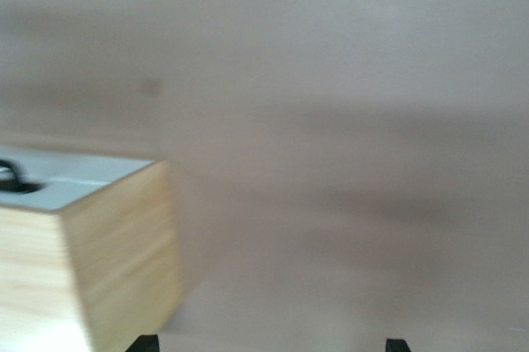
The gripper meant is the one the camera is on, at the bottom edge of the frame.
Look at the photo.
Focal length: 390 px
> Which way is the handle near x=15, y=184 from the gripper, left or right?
left
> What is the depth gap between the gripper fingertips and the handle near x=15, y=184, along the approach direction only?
28.9 cm
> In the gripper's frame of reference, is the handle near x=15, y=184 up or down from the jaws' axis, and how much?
5.1 cm up
